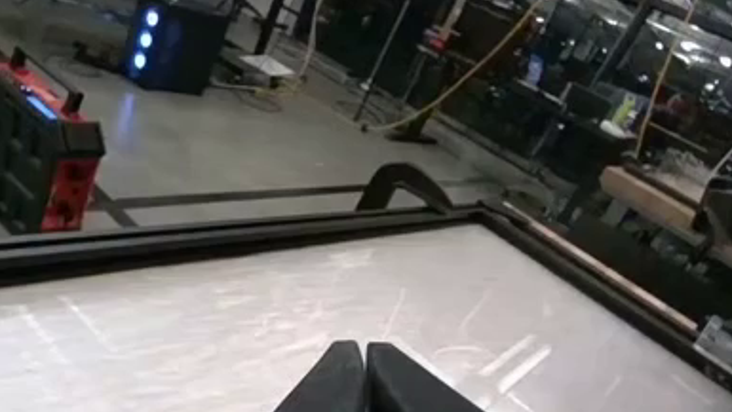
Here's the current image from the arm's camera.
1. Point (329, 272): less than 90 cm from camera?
yes
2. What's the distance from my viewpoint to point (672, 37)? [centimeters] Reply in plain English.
From the lens, point (672, 37) is about 483.9 cm away.
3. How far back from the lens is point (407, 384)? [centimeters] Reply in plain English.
The z-distance from the camera to point (407, 384) is 8.5 cm.
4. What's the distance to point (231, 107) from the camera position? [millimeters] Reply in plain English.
The z-distance from the camera to point (231, 107) is 4134 mm.
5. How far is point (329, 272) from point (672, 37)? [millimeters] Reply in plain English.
Between point (329, 272) and point (672, 37), the distance is 5043 mm.
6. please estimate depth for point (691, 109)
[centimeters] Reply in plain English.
The depth of point (691, 109) is 459.8 cm.
